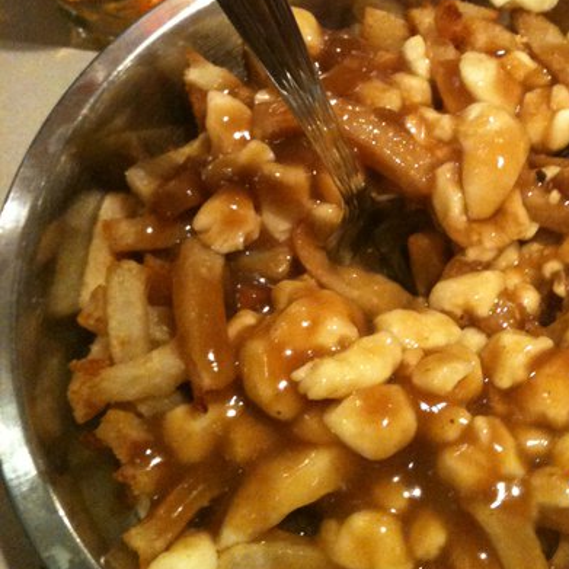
Q: Could you tell me how far apart the surface at x=347, y=9 and the surface at x=262, y=3 really are?
A) 6.4 centimeters
B) 13.7 centimeters
A: B) 13.7 centimeters
Q: More than 80 centimeters between the camera and the french fry at x=201, y=317?
A) Yes
B) No
A: B) No
Q: Does the camera see the surface at x=262, y=3 from a shorter distance than the surface at x=347, y=9?
A) Yes
B) No
A: A) Yes
Q: What is the depth value of the surface at x=157, y=37?
A) 37.2 centimeters
B) 53.6 centimeters
C) 77.1 centimeters
D) 111.0 centimeters
A: B) 53.6 centimeters
Q: How far do you reckon the surface at x=303, y=188 is from the french fry at x=201, y=317?
A) 5.5 centimeters
B) 11.7 centimeters
A: A) 5.5 centimeters
Q: Please tell me the depth of the surface at x=303, y=188 as seen from the camera.
A) 50.4 centimeters
B) 82.6 centimeters
C) 135.6 centimeters
D) 30.7 centimeters
A: A) 50.4 centimeters
